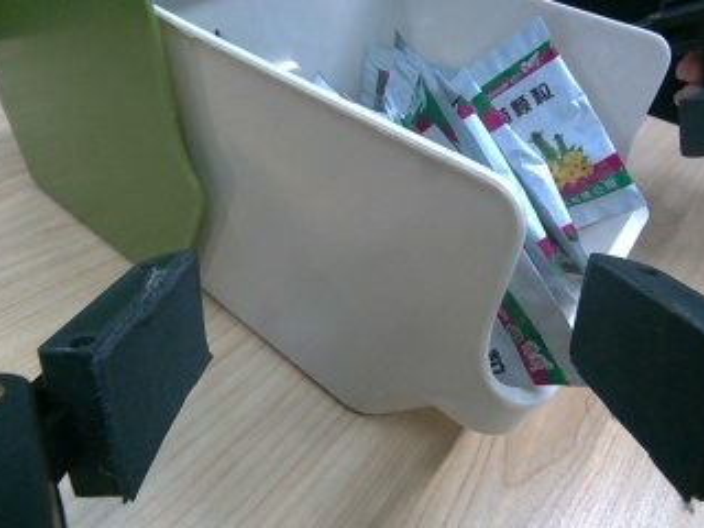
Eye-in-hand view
How long would a straight line from the spot at 60,436 to the spot at 570,370 be (m)? Format: JSON
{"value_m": 0.103}

Find the distance between the spot at 570,370 and the camera. [m] Format: JSON
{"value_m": 0.113}

Quick one: depth of the spot at 348,357 (m)? Format: JSON
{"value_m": 0.156}

How far off is the spot at 381,438 from whoever took this picture (m)? Format: JSON
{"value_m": 0.168}

